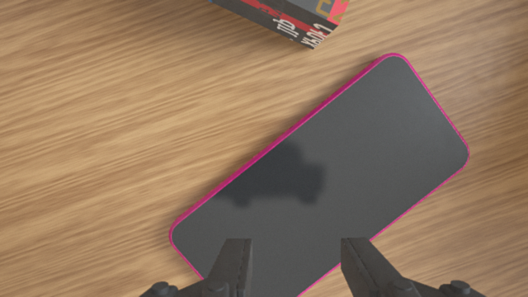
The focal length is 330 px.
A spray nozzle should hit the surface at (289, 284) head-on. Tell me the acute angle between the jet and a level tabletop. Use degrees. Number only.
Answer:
90
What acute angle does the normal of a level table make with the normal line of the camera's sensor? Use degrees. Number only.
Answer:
7
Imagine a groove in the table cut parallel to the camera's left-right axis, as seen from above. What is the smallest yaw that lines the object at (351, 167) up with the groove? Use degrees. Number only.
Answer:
39
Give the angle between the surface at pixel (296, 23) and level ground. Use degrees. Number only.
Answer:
90
